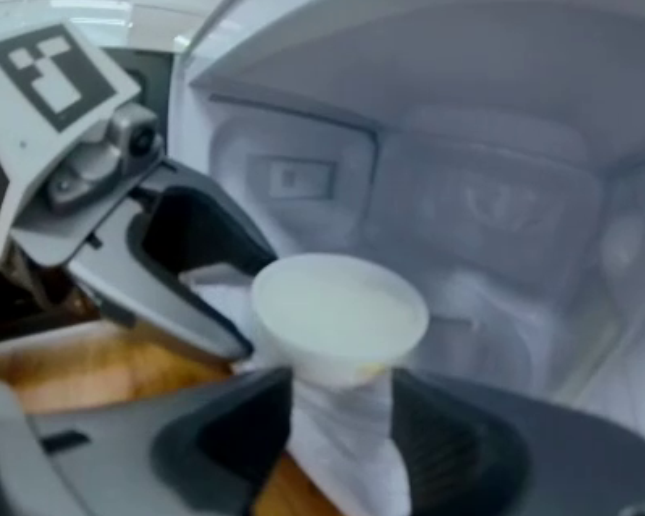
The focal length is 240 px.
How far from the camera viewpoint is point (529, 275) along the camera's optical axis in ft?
0.74

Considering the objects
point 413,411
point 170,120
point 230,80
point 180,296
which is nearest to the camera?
point 413,411

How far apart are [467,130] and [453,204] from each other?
9.5 centimetres

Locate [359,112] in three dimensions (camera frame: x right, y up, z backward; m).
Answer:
(0.038, 0.153, -0.230)

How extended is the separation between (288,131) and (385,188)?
6.47 inches

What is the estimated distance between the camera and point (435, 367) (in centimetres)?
15.8

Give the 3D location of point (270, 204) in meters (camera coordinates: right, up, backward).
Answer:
(-0.062, 0.064, -0.287)

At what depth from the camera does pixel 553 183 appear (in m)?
0.18

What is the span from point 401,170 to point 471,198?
10.3 centimetres

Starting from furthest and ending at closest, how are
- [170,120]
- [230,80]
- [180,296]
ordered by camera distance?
[170,120]
[230,80]
[180,296]

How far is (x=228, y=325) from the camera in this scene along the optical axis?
0.12 m

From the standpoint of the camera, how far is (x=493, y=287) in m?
0.26

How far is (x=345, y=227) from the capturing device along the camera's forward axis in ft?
1.18

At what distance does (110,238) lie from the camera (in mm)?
96

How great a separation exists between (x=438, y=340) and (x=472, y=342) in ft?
0.11

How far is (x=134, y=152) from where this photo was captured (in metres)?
0.11

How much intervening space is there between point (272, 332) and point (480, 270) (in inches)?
10.96

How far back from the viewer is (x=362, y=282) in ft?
0.44

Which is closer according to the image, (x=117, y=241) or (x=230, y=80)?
(x=117, y=241)

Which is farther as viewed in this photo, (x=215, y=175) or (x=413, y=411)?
(x=215, y=175)

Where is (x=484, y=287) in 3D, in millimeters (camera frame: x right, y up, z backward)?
(198, -37, -264)

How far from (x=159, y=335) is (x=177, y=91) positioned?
0.18 m

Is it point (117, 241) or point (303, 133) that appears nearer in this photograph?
point (117, 241)
